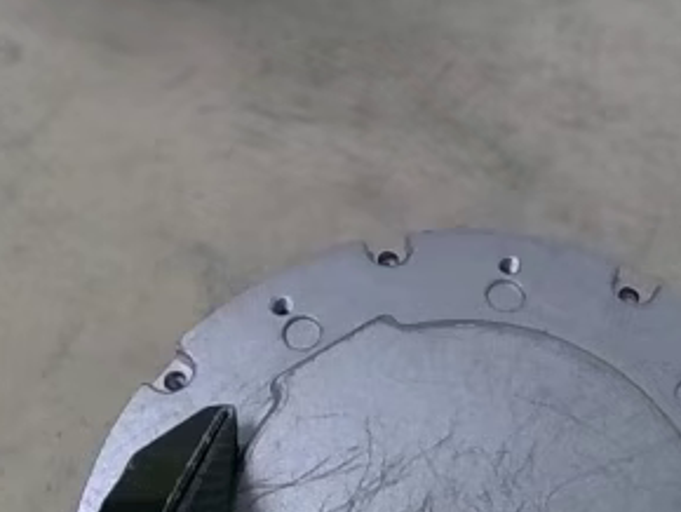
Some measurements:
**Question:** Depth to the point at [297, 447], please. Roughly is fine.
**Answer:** Approximately 10 centimetres

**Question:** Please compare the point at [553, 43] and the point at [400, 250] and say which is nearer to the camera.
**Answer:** The point at [400, 250]

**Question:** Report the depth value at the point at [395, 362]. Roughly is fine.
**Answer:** Approximately 11 centimetres

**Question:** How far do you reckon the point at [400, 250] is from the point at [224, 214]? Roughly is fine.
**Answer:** Approximately 4 centimetres

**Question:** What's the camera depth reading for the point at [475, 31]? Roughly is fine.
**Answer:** Approximately 17 centimetres

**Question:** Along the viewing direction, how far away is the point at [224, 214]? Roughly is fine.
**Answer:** Approximately 15 centimetres

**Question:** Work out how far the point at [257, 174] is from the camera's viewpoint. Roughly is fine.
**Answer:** Approximately 15 centimetres

